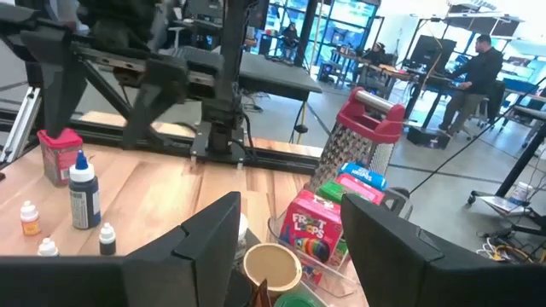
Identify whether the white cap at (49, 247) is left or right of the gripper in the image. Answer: left
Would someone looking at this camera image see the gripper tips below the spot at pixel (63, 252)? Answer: no
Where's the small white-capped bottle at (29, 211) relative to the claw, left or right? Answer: left
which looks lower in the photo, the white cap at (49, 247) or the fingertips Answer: the white cap at (49, 247)
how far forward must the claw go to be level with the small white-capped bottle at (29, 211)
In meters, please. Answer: about 0.209 meters
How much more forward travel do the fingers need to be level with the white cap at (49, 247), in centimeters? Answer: about 15.9 centimeters
